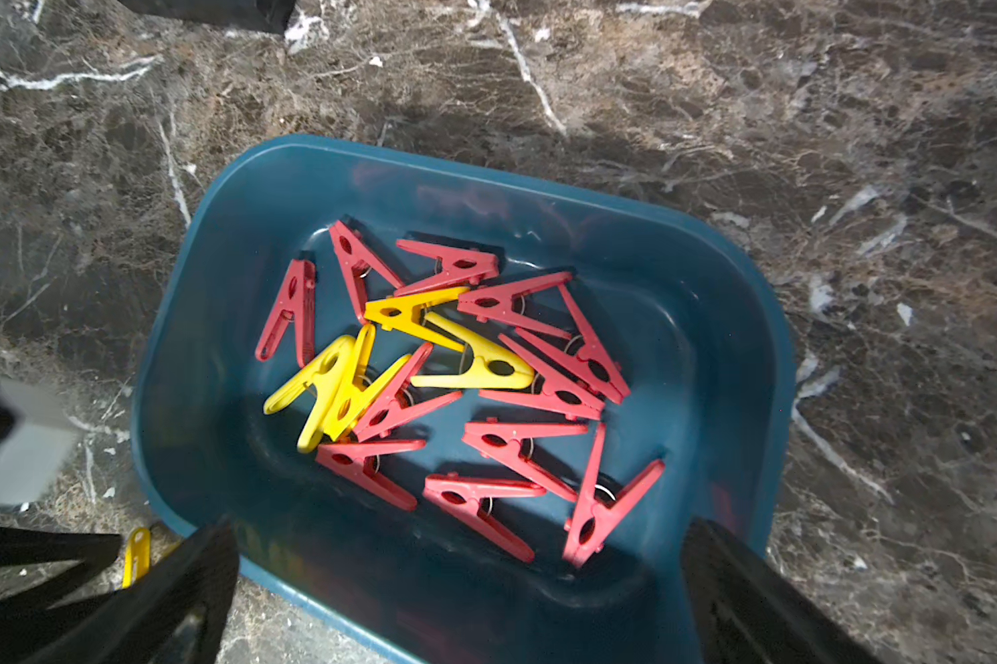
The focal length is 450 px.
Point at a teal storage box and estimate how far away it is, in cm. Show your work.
Position in the image: (723, 300)
Endpoints: (146, 355), (776, 488)
Size in the image = sqrt((776 - 146)^2 + (488 - 355)^2) = 644 px
Real size ≈ 24.6 cm
Distance = focal length * real size / size in the image = 450 * 24.6 / 644 = 17.2 cm
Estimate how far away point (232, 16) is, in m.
0.299
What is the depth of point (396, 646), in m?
0.155
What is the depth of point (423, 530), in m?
0.213
